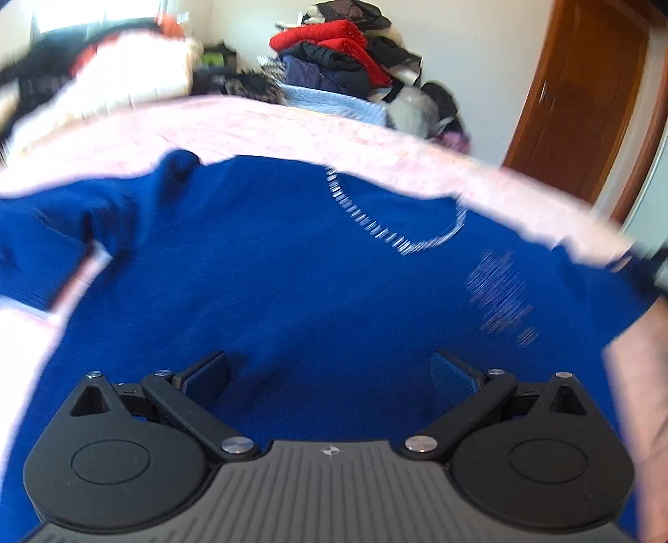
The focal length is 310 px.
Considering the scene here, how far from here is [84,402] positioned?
71mm

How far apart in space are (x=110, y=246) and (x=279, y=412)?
16.9 cm

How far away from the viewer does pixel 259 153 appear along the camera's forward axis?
369mm

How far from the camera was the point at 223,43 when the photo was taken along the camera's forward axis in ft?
6.46

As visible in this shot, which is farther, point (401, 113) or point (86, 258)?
point (401, 113)

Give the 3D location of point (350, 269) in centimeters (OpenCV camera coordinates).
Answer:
(1.6, -0.8, 22.4)

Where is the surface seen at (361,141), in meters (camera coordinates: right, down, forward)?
(0.055, -0.232, 0.492)

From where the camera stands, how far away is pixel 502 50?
145.6 centimetres

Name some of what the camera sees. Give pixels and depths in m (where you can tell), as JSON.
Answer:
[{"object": "pale pink bed", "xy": [267, 125], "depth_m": 0.470}, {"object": "brown door", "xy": [585, 96]}, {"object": "blue sweater", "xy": [267, 284], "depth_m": 0.196}]

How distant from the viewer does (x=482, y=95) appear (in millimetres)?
1704

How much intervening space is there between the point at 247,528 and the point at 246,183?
0.27 m

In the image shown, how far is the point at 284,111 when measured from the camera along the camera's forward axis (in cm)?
57.2

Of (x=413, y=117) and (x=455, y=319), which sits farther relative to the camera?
(x=413, y=117)

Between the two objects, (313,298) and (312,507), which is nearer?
(312,507)

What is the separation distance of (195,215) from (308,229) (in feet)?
0.30

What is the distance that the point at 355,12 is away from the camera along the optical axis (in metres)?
1.30

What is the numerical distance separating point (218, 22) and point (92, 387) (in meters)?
2.98

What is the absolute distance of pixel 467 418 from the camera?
0.230 ft
